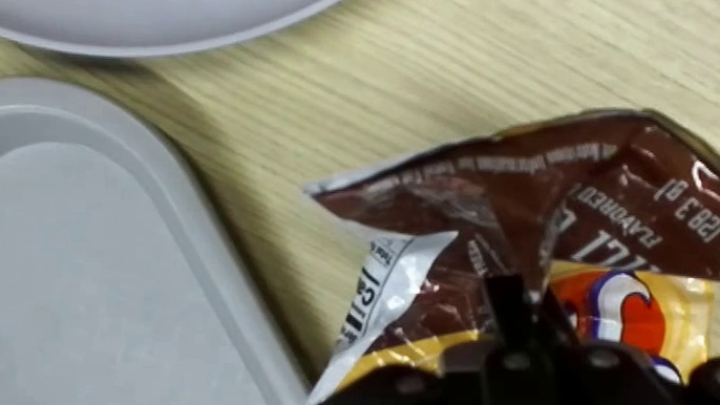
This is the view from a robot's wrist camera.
The crumpled snack bag at (643, 201) and point (273, 366) sit about 12.7 centimeters from each other.
Going straight from point (33, 189) to point (607, 240) covers 18.2 centimeters.
The depth at the crumpled snack bag at (643, 201) is 15.2 centimeters.
By my estimate, point (296, 11) is 21.7 centimeters from the camera.
In this image, the depth of point (33, 189) is roughly 24.9 centimeters.
The Euclidean distance from point (407, 129) to point (296, 11) measures 4.8 centimeters.
